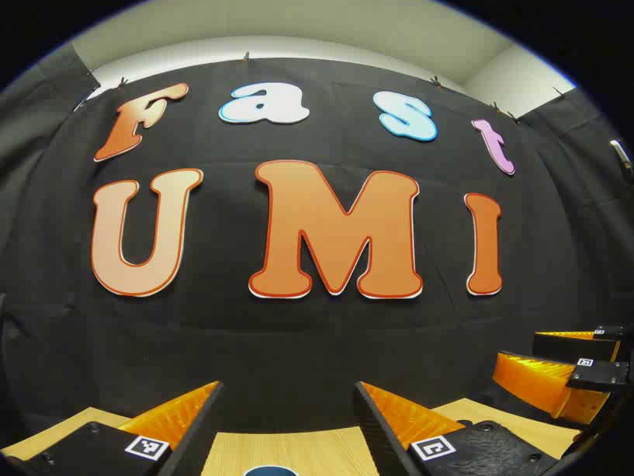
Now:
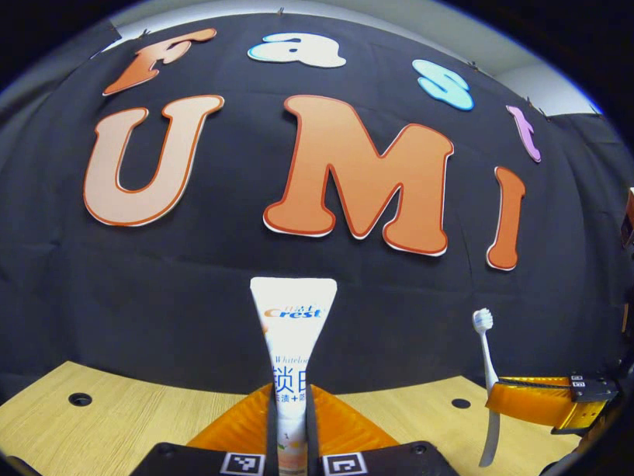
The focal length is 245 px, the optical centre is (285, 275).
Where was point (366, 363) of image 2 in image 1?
hidden
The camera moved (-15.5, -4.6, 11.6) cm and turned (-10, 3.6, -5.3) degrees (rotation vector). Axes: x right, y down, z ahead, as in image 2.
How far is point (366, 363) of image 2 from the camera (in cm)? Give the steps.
Same point in image 1: hidden, so can't triangulate
Depth ≈ 49.0 cm
